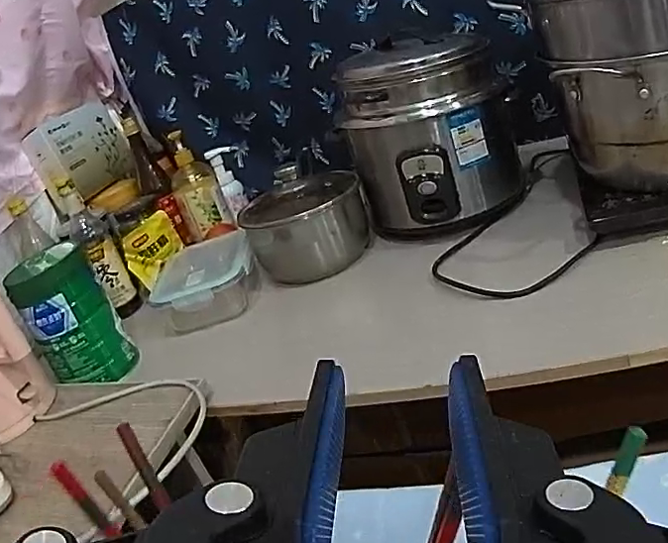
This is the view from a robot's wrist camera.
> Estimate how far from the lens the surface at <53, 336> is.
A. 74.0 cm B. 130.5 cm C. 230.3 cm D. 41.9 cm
A
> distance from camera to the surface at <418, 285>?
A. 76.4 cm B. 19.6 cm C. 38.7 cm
A
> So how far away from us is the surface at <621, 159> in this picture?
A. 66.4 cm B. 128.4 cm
A
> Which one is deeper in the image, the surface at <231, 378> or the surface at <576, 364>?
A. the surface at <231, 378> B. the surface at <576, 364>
A
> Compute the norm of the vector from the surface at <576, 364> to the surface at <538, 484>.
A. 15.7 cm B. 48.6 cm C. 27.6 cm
B
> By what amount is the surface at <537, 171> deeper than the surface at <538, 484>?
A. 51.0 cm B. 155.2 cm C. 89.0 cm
C
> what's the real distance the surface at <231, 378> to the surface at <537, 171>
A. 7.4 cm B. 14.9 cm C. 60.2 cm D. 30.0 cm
C
